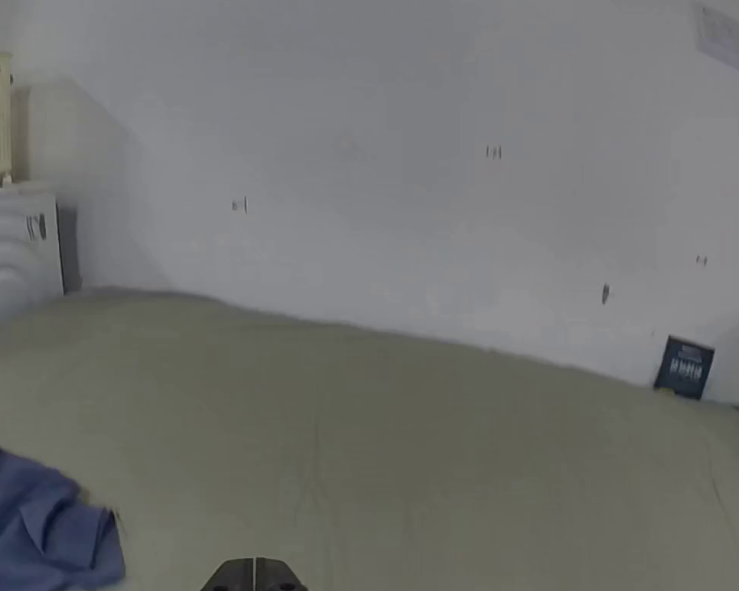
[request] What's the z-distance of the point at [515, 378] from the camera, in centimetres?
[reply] ~87.4 centimetres.
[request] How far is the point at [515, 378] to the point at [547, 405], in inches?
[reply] ~4.7 inches.
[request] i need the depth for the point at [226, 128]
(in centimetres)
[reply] ~112.7 centimetres.
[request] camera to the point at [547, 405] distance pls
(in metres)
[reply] ~0.762 metres.
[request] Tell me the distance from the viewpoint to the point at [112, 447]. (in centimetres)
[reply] ~43.5 centimetres.
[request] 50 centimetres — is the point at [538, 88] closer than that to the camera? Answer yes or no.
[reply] No.
